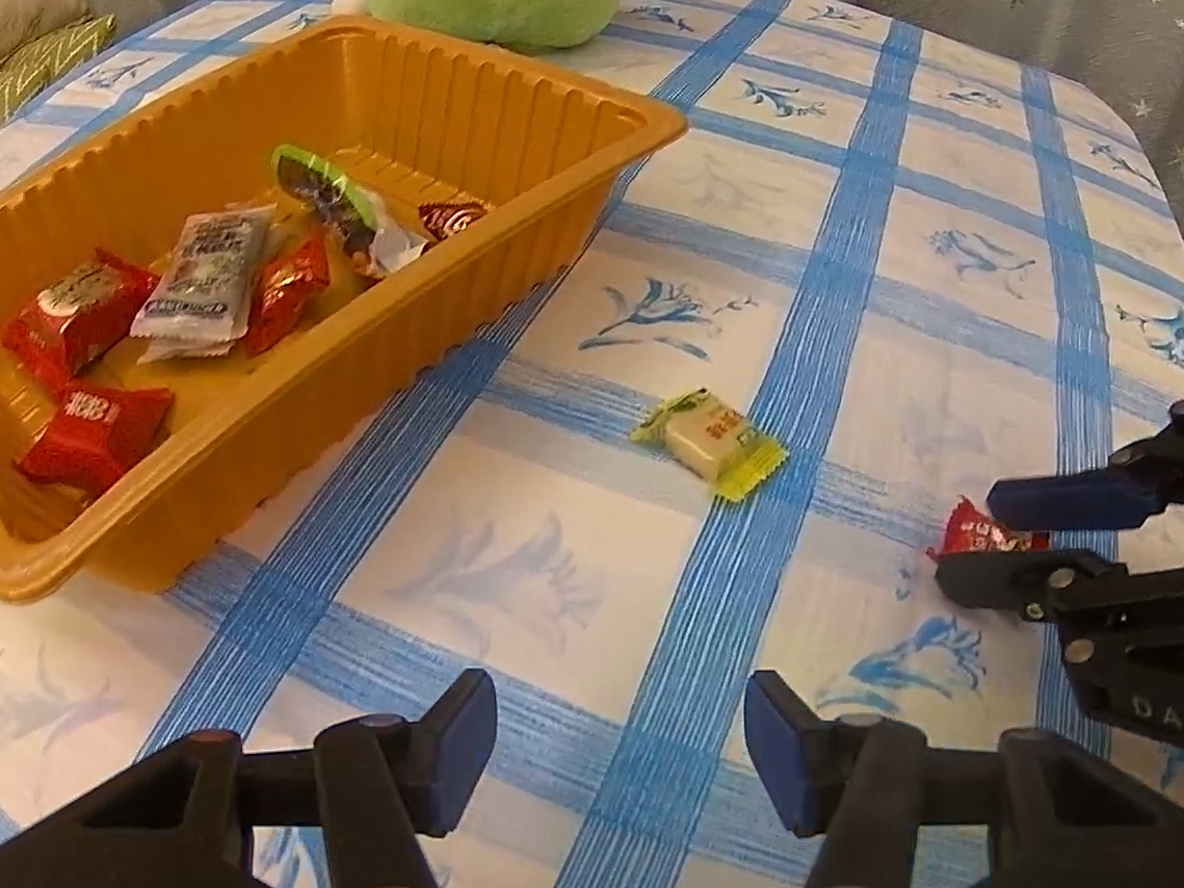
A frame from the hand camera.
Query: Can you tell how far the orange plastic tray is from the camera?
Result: It's roughly 32.5 centimetres from the lens.
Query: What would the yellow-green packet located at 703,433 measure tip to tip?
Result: Roughly 4.2 centimetres.
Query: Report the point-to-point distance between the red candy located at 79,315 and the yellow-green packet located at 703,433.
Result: Roughly 24.0 centimetres in a straight line.
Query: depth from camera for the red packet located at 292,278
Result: It's about 25.9 centimetres away.
